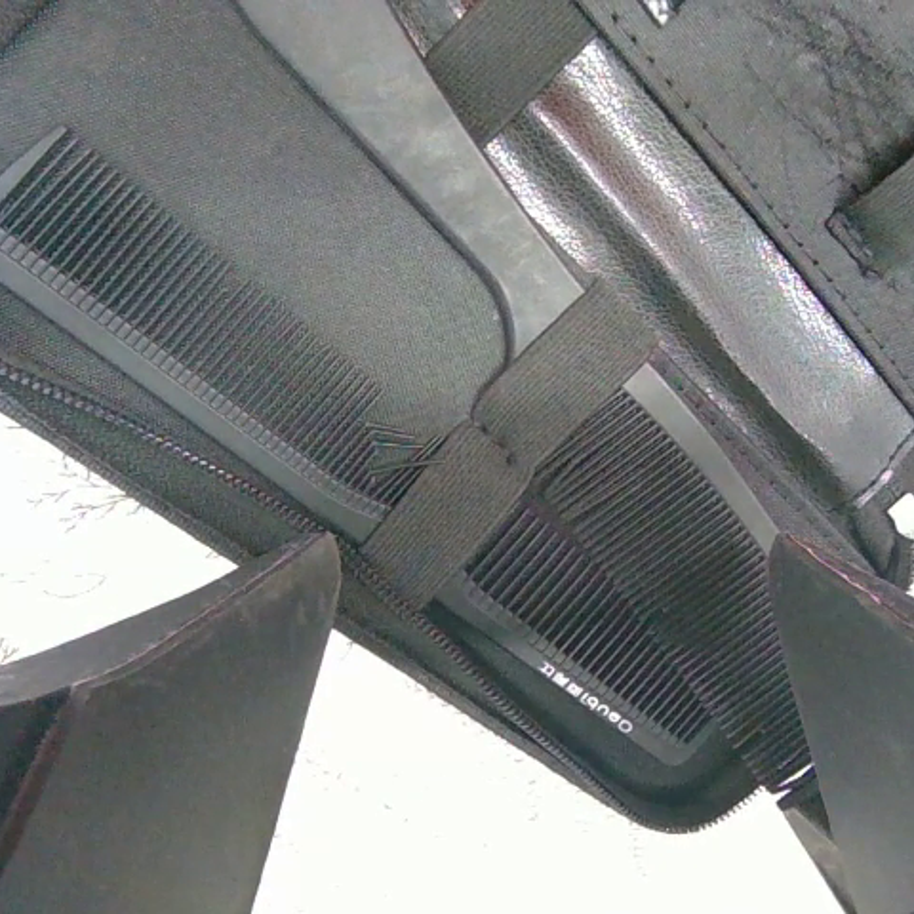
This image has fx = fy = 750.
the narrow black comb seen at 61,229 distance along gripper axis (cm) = 3.0
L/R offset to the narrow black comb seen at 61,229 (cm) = left by 8.5
